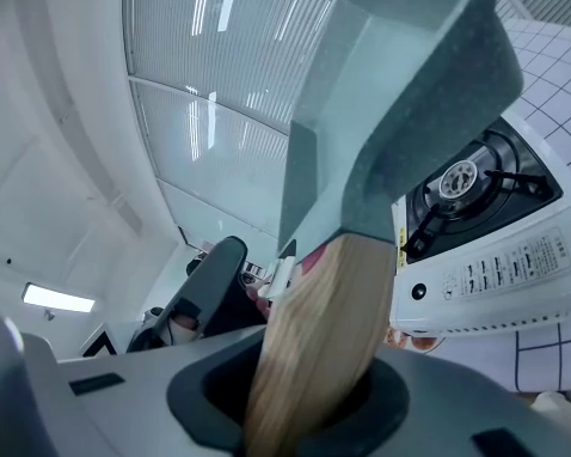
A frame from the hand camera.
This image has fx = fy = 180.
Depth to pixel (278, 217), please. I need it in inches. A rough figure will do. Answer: It's roughly 61 in from the lens.
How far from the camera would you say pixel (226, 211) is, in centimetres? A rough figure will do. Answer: It's about 178 cm away.
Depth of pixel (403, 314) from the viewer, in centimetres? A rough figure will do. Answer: Close to 19 cm.
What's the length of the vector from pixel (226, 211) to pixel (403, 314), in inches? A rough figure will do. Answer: It's about 70 in.
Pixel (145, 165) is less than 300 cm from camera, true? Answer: yes
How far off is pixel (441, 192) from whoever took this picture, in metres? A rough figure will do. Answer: I'd estimate 0.21 m.
